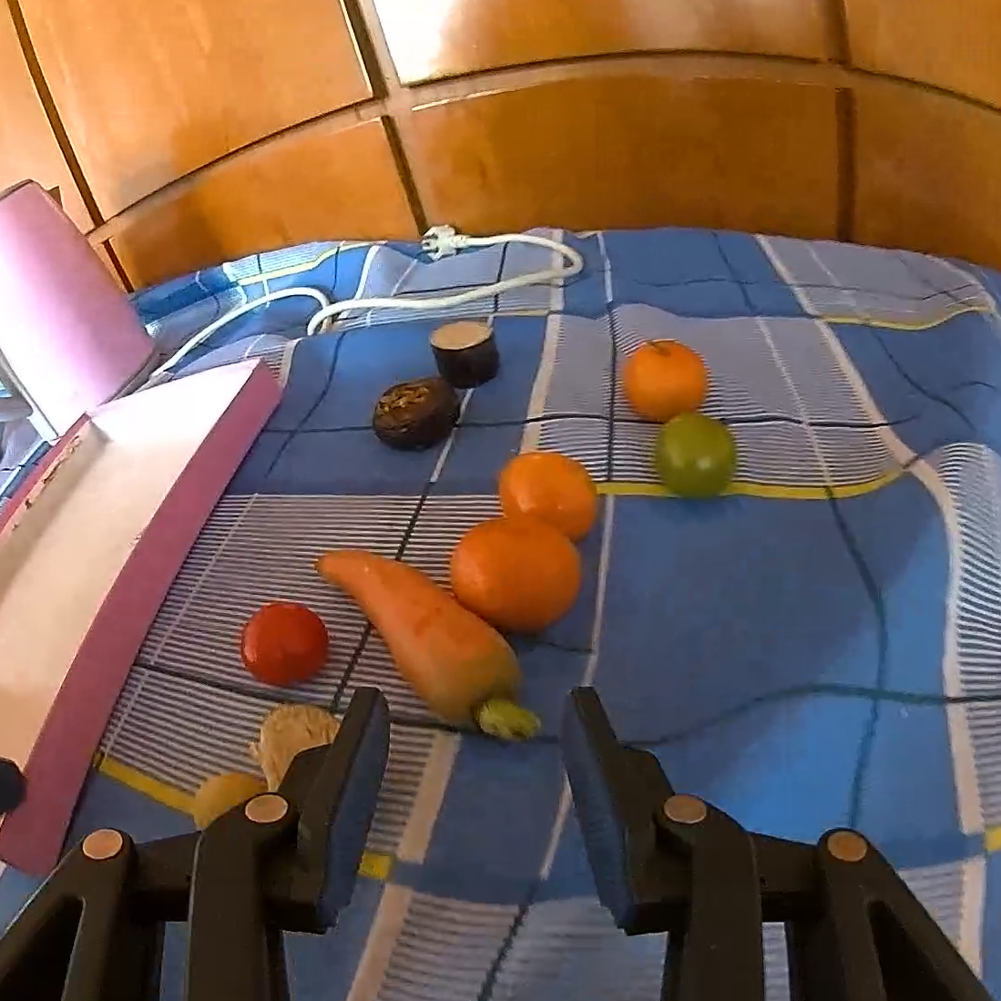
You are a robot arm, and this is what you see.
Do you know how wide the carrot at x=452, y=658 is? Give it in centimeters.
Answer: 2.7 cm
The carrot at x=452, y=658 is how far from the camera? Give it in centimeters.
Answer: 15.3 cm
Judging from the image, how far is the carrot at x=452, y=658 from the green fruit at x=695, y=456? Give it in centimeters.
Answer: 11.8 cm
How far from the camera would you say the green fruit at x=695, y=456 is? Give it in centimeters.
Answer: 19.5 cm
